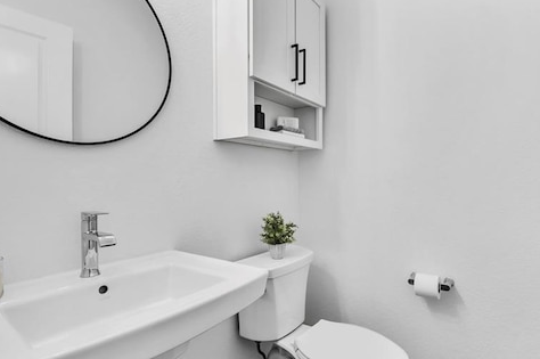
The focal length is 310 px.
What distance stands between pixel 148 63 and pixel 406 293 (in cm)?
152

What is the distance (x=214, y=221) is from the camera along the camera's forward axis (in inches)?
54.5

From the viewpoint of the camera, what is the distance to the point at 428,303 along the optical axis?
4.65 feet

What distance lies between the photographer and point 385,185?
1.55m

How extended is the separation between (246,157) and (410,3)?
1110 mm

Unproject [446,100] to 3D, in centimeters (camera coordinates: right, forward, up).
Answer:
(83, 138, 37)

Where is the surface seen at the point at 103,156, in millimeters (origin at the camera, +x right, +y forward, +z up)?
(-523, 1055, 72)

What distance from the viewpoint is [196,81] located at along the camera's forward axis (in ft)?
4.37

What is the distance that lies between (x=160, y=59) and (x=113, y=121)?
0.30m

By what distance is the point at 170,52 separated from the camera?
49.1 inches

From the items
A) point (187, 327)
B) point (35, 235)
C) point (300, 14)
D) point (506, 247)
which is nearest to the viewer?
point (187, 327)

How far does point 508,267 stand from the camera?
1.22 metres

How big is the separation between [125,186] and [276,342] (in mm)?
913

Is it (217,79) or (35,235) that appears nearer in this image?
(35,235)

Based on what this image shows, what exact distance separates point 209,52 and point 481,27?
1202 mm

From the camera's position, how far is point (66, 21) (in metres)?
1.00

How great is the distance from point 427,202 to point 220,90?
1.09m

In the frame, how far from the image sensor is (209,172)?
1362 mm

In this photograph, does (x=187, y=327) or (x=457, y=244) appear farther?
(x=457, y=244)

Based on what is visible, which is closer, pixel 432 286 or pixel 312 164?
pixel 432 286

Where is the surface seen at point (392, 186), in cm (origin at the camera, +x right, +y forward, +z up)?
(63, 153, -4)

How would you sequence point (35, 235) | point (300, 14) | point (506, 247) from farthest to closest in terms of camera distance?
1. point (300, 14)
2. point (506, 247)
3. point (35, 235)

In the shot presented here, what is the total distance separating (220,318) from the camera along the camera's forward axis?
786 millimetres
